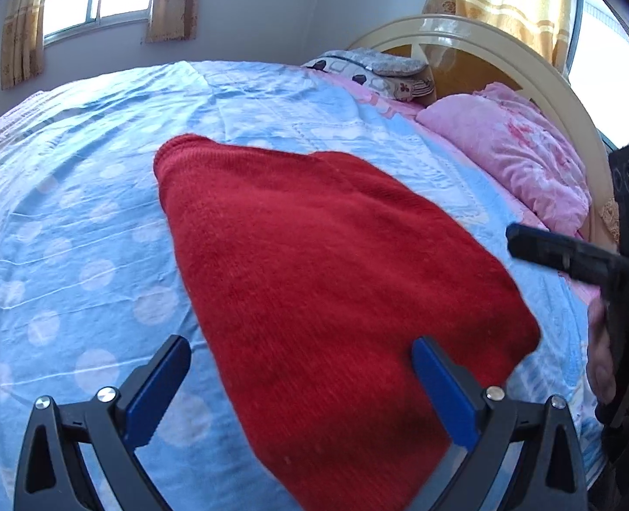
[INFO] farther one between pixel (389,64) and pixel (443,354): pixel (389,64)
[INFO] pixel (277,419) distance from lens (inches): 3.1
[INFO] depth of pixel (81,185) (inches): 7.6
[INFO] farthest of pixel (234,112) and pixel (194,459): pixel (234,112)
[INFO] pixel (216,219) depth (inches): 5.1
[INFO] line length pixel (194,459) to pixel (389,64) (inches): 52.1
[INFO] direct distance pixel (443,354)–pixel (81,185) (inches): 12.9
